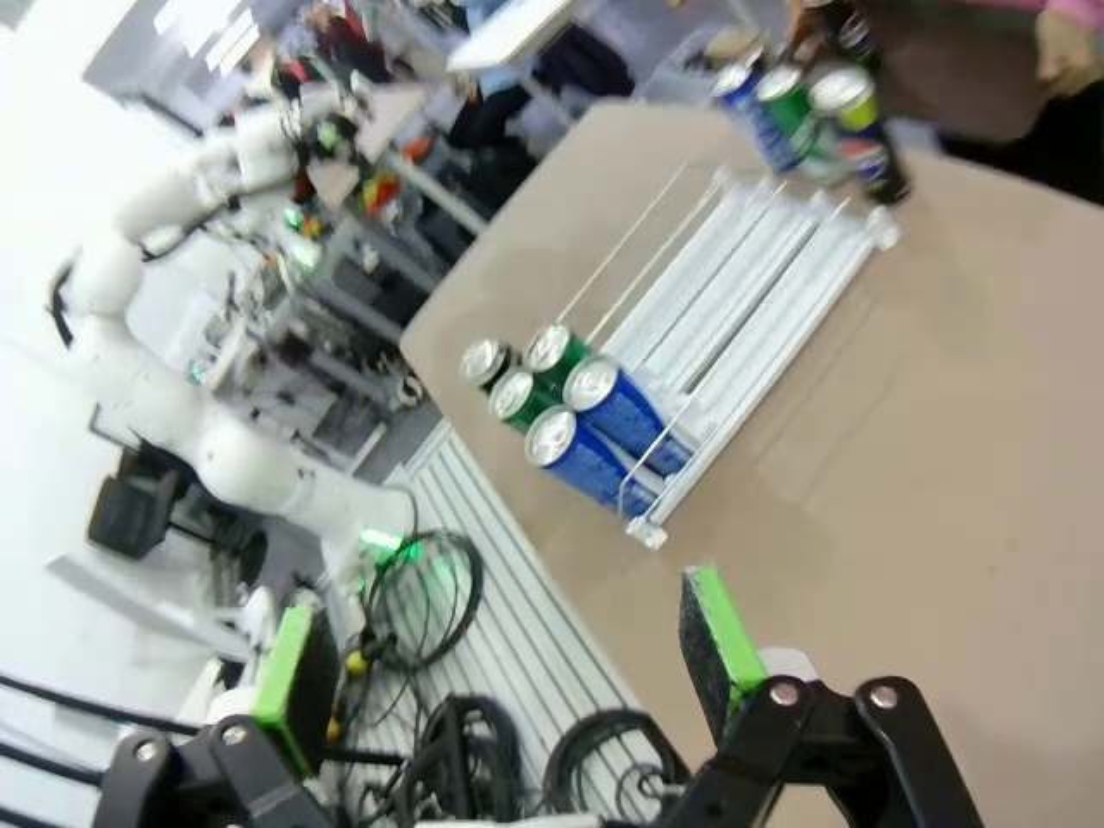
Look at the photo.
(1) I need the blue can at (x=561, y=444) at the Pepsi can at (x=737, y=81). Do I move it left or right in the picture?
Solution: right
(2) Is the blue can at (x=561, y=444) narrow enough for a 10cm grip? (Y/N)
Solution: Y
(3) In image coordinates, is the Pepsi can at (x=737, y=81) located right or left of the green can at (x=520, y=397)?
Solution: right
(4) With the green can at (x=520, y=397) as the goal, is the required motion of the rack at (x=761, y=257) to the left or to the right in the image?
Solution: left
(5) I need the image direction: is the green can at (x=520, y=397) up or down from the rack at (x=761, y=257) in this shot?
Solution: down
